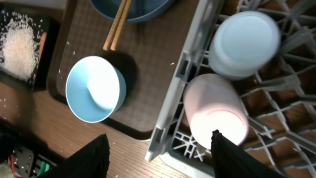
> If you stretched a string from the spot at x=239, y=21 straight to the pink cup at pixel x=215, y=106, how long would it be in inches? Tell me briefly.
Roughly 3.4 inches.
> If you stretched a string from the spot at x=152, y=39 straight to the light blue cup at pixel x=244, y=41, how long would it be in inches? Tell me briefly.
Roughly 7.1 inches.
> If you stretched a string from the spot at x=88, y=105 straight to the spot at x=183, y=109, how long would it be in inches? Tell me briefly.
Roughly 7.7 inches.
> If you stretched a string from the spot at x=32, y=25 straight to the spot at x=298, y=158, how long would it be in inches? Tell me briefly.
Roughly 24.3 inches.
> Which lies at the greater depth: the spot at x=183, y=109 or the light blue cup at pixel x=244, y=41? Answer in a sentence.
That would be the spot at x=183, y=109.
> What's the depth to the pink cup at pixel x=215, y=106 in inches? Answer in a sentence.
It's about 6.5 inches away.
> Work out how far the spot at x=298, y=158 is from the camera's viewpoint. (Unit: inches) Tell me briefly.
Somewhere near 8.7 inches.
